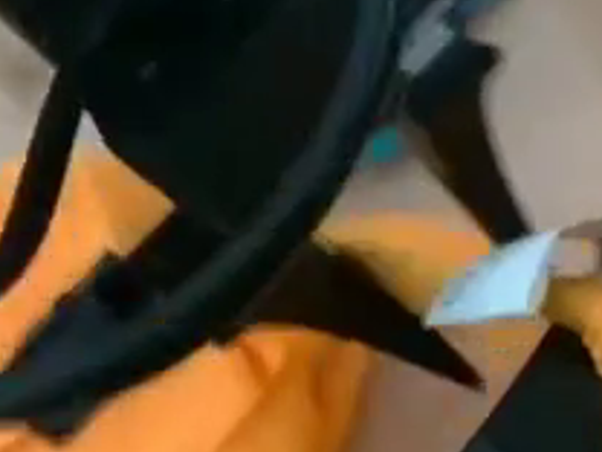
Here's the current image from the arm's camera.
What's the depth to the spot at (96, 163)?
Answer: 416 millimeters.
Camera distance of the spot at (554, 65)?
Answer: 421 millimeters.
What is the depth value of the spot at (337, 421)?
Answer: 389 millimeters.
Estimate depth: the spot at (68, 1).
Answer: 210 millimeters.
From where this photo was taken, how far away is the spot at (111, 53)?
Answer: 204 millimeters.
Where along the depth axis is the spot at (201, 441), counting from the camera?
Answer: 385 millimeters.
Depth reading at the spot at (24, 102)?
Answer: 509 millimeters.
